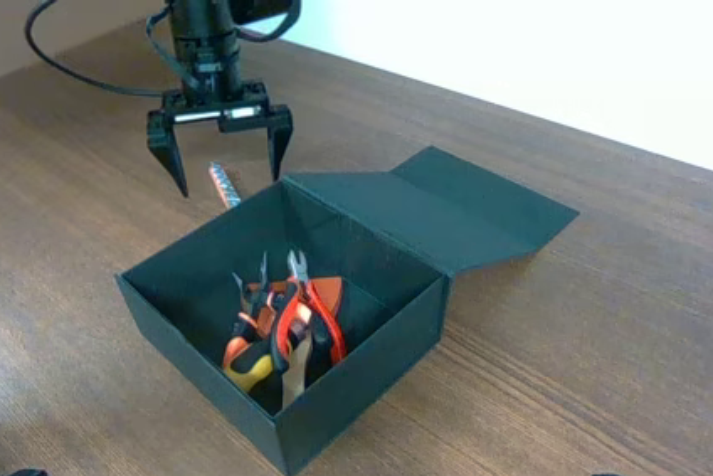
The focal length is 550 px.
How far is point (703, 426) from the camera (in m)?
0.412
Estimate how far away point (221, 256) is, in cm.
51.4
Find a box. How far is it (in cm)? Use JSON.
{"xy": [397, 227], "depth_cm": 47.7}
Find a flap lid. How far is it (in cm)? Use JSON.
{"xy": [468, 219], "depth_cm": 57.3}
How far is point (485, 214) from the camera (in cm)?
59.7
